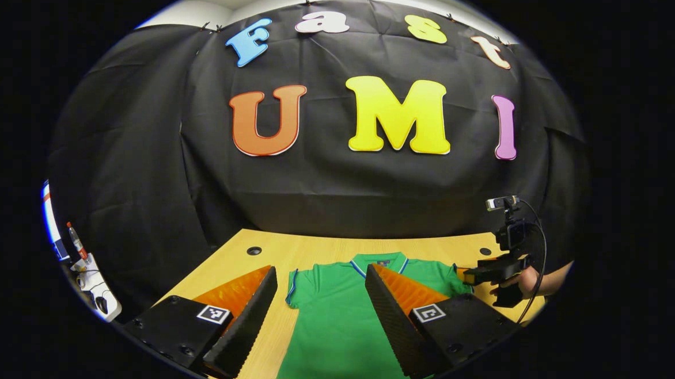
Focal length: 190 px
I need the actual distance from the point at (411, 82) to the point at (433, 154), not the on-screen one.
11.4 inches

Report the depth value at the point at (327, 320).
11.2 inches

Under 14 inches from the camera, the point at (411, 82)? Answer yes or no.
No

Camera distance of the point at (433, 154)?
21.4 inches

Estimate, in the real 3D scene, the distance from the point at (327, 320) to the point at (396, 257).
11.8 inches

